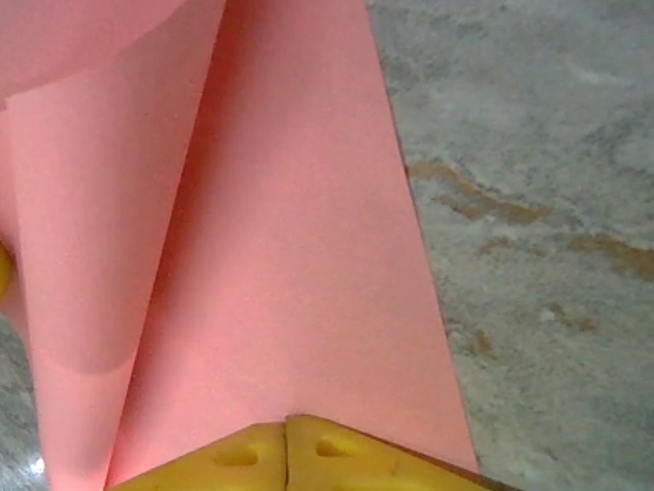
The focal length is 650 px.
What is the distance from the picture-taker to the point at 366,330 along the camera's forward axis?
0.08m

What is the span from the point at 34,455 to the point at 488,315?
14.9 cm

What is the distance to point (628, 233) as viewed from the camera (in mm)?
56

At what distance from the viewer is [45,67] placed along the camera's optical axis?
9.7 centimetres

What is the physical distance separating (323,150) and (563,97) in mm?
26

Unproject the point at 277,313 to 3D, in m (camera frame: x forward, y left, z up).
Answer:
(0.086, 0.007, -0.009)

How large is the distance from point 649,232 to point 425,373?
0.098 ft

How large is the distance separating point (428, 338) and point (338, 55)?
0.03 metres

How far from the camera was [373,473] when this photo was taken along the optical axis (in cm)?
7.6

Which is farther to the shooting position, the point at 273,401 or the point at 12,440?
the point at 12,440

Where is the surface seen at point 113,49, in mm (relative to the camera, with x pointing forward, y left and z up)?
(85, 29, 27)

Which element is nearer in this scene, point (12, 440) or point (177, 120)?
point (177, 120)

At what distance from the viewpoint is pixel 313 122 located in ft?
0.23

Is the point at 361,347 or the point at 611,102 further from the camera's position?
the point at 361,347

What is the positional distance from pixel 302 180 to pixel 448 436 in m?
0.03

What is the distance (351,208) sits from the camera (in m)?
0.07

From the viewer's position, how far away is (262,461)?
0.259 ft

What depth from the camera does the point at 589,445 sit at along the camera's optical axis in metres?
0.07

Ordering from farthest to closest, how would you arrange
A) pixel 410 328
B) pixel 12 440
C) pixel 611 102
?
pixel 12 440, pixel 410 328, pixel 611 102

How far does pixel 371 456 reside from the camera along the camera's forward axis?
0.08 m

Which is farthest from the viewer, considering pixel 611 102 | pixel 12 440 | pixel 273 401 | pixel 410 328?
pixel 12 440

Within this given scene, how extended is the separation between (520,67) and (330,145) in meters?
0.02

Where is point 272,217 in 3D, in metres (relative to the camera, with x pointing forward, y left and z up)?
(0.079, 0.007, 0.004)
